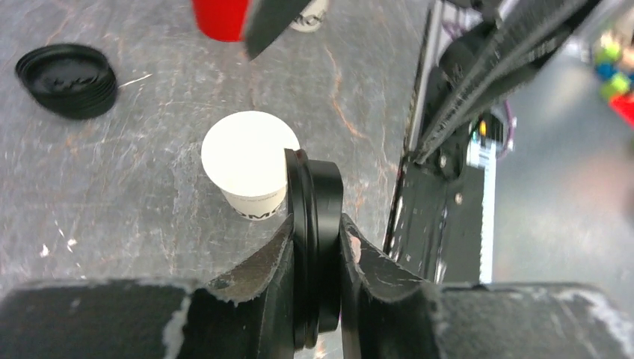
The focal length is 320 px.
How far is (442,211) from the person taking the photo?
419 millimetres

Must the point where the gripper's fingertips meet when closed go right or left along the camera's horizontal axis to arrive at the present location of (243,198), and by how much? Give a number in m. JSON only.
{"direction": "left", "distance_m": 0.068}

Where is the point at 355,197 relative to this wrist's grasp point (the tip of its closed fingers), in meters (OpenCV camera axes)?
(0.044, 0.004, 0.263)

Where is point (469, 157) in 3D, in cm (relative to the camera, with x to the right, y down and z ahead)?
(21.2, -3.3, 46.3)

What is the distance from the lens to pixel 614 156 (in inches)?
19.83

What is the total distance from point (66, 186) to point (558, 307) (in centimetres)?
46.2

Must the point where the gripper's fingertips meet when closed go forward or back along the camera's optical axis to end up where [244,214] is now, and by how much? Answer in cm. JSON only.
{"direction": "forward", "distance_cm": 20.8}

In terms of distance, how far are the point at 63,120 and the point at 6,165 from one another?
0.077 meters

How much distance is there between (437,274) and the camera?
0.382 meters

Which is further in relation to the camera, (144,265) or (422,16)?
(422,16)

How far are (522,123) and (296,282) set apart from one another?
1.728ft

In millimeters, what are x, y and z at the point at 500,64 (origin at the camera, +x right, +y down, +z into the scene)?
(65, -42, 116)

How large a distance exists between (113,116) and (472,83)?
0.441m

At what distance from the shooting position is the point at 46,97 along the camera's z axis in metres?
0.362

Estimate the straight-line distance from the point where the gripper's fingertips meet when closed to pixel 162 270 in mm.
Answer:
268

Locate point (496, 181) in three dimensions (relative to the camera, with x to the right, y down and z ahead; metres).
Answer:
(0.245, 0.001, 0.452)

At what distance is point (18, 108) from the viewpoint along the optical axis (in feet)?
1.315

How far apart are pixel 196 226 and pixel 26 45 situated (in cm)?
36.5

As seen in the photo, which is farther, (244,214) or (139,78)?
(139,78)

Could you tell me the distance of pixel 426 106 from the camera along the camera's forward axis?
1.580ft

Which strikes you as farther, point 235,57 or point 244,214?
point 235,57

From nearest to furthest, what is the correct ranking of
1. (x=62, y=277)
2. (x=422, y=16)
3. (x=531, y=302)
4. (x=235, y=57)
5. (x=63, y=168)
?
(x=531, y=302) → (x=62, y=277) → (x=63, y=168) → (x=235, y=57) → (x=422, y=16)

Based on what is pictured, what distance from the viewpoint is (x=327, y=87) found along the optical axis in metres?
0.485

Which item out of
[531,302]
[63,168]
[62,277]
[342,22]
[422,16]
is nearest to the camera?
[531,302]

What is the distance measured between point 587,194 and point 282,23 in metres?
0.518

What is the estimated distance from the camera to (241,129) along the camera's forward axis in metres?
0.303

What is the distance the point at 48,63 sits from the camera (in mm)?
392
